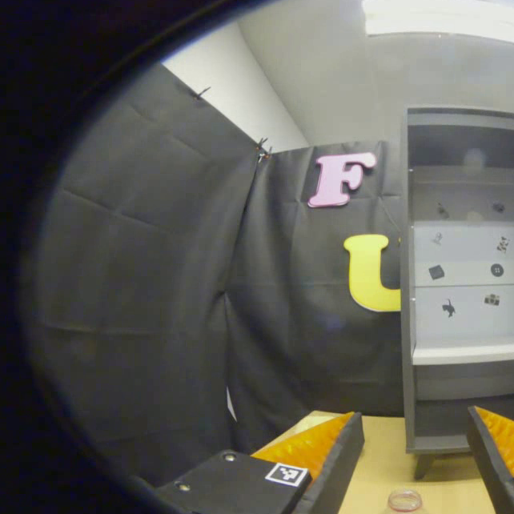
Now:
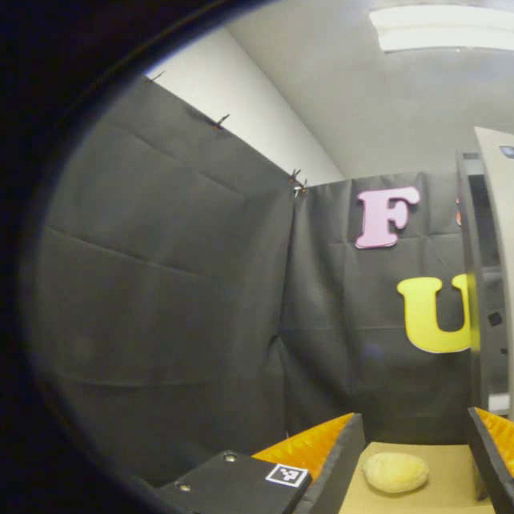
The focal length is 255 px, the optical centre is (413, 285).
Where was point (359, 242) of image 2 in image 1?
[311, 202]
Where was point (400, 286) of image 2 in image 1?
[347, 242]
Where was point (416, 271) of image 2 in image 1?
[365, 229]
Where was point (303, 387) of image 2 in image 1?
[247, 346]
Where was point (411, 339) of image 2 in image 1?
[353, 295]
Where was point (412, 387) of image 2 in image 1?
[352, 347]
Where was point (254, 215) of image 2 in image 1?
[215, 175]
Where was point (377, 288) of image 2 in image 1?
[325, 245]
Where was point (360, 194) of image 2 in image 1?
[319, 159]
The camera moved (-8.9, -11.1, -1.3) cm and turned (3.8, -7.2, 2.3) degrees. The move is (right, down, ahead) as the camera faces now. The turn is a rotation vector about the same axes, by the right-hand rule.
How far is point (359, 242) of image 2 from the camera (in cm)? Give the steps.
In image 1: (311, 202)
Lens distortion: too large to triangulate
Depth: about 104.8 cm
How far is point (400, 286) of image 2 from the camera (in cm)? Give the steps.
In image 1: (347, 242)
Lens distortion: too large to triangulate
Depth: about 94.1 cm
